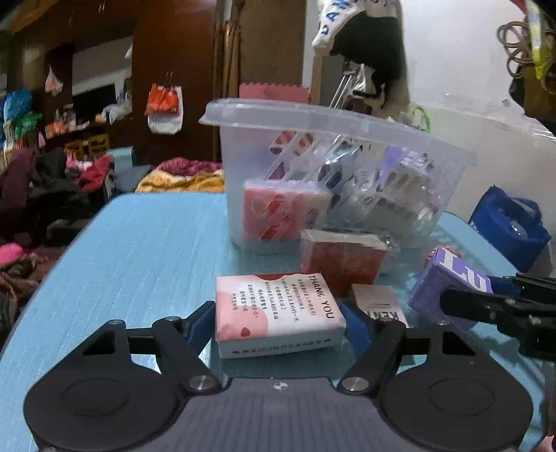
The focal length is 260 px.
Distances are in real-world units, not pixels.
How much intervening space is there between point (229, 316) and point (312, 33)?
9.786 ft

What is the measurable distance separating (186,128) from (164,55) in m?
0.754

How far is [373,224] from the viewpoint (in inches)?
9.39

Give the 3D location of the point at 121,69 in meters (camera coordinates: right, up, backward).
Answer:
(-1.696, 1.917, -1.908)

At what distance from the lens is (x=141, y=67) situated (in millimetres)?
1642

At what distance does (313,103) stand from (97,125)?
7.397ft

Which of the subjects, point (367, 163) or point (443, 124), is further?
point (443, 124)

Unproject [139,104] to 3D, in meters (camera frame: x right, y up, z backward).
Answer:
(-1.251, 1.292, -1.829)

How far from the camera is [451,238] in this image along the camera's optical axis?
1.024 ft

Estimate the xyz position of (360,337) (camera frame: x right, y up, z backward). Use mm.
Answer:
(40, -44, -116)

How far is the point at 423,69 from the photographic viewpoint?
2.723 ft

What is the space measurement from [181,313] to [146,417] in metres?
0.130

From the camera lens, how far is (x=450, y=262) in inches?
5.88

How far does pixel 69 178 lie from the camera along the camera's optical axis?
796 mm

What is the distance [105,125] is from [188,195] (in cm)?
244.7

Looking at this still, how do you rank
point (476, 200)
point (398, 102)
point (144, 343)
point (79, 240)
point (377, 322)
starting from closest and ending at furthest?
point (144, 343)
point (377, 322)
point (79, 240)
point (476, 200)
point (398, 102)

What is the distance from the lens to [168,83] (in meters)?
1.777

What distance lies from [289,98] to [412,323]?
270.8 cm

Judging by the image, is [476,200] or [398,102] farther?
[398,102]

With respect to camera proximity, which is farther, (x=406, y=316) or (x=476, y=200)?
(x=476, y=200)

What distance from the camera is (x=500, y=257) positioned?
0.937 ft

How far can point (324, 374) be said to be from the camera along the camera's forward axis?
0.449 feet

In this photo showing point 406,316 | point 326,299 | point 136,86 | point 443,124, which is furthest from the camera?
point 136,86
